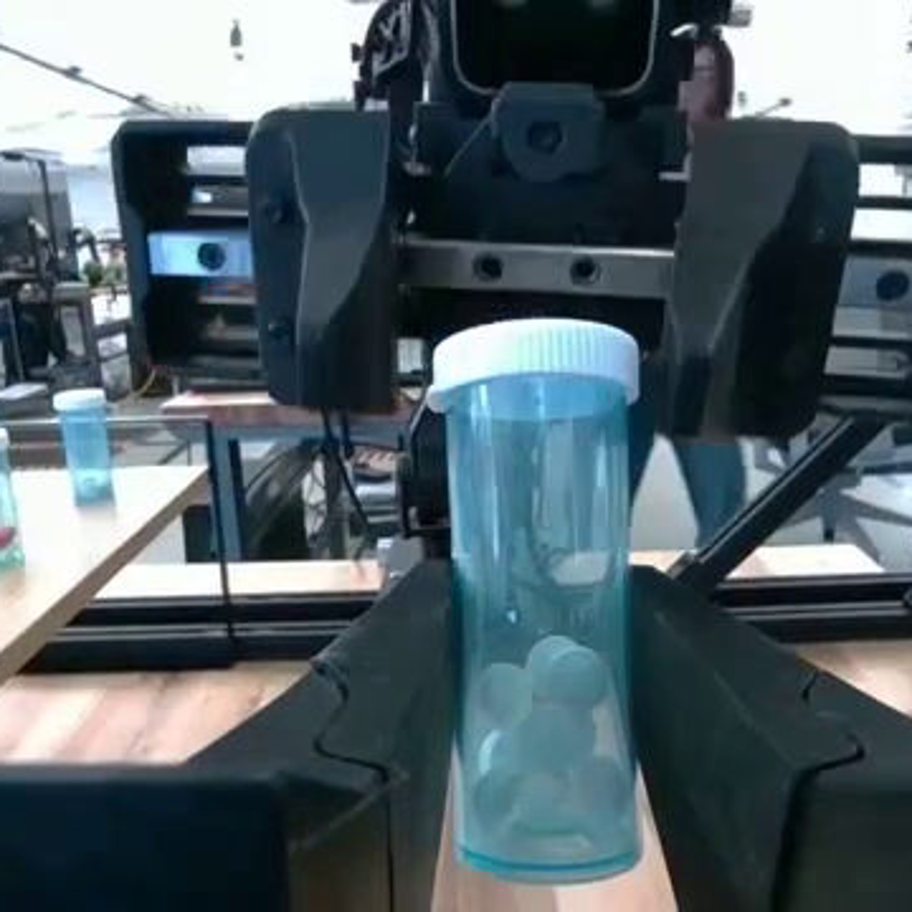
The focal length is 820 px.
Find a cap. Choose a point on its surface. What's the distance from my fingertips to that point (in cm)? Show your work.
Where the fingertips would meet: at (552, 606), depth ≈ 11.0 cm
Cap: at (518, 345), depth ≈ 10.1 cm
Forward = object depth − fingertip depth = 10.1 − 11.0 = -0.9 cm
Right of the fingertips ≈ -0.5 cm
Down from the fingertips ≈ -3.3 cm
Straight-line distance = √(forward² + right² + down²) = √((-0.9)² + (-0.5)² + (-3.3)²) = 3.5 cm
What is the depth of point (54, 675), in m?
0.570
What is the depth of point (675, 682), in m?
0.083
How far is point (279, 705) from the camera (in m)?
0.067
